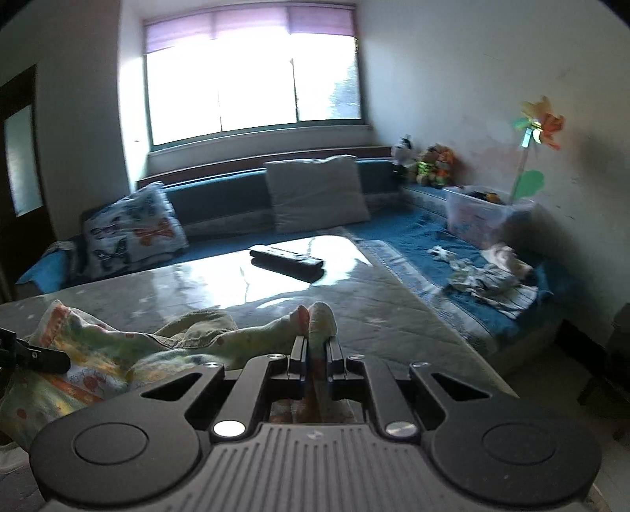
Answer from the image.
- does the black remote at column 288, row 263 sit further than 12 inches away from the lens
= yes
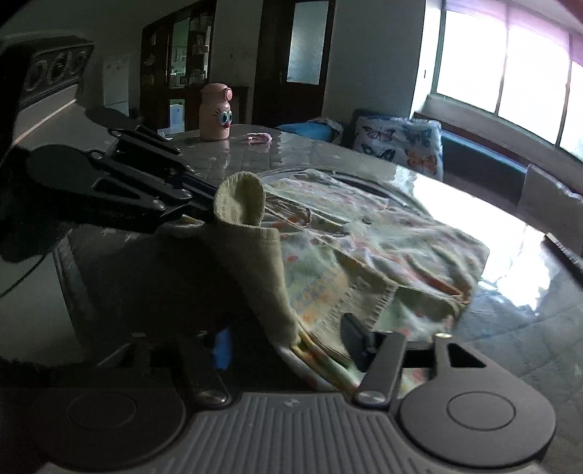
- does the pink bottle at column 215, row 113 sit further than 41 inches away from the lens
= no
